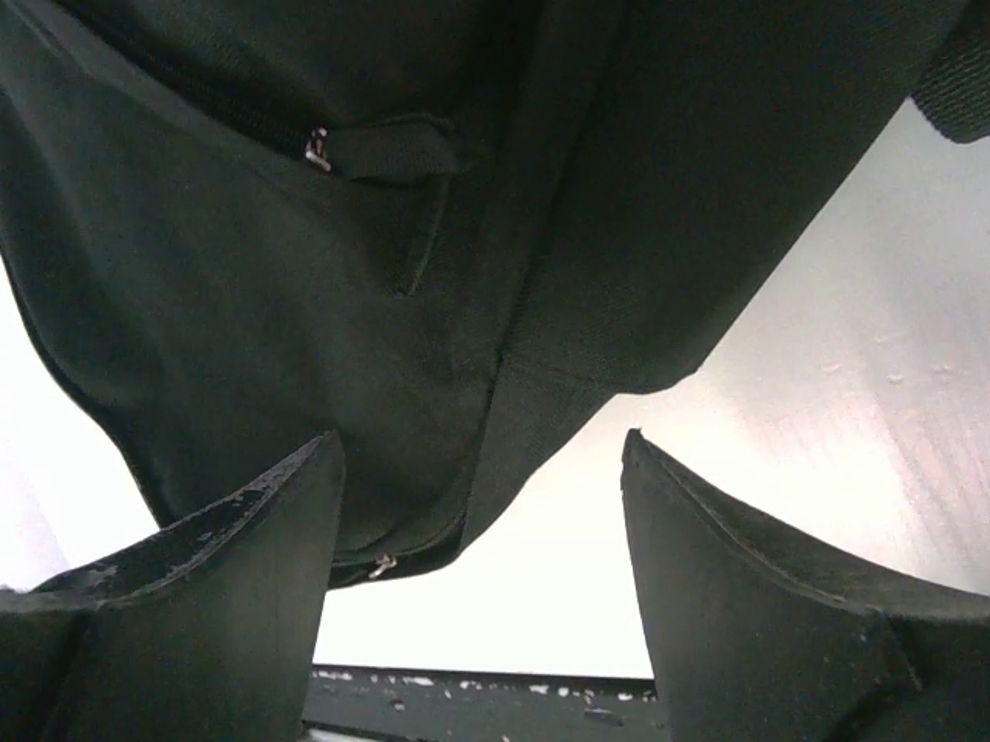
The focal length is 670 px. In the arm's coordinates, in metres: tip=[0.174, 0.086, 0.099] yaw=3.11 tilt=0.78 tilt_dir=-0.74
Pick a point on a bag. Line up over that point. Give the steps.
Bag: at (398, 223)
Going straight down, the gripper lands at: (555, 396)
Error right in the picture ≈ -0.034 m
Error up in the picture ≈ 0.044 m
Picture right, in the arm's axes = (cos(yaw), sin(yaw)) = (cos(3.11), sin(3.11)) = (-1.000, 0.032)
Picture up, in the arm's axes = (-sin(yaw), cos(yaw)) = (-0.032, -1.000)
Move = error right · picture right + error up · picture up = -0.034 · (-1.000, 0.032) + 0.044 · (-0.032, -1.000) = (0.033, -0.045) m
Goal = tip + move = (0.174, 0.086) + (0.033, -0.045) = (0.207, 0.041) m
Distance to move = √(0.033² + (-0.045)²) = 0.056 m
Lined up to begin with (within 0.02 m)? 0.056 ≥ 0.02, so no
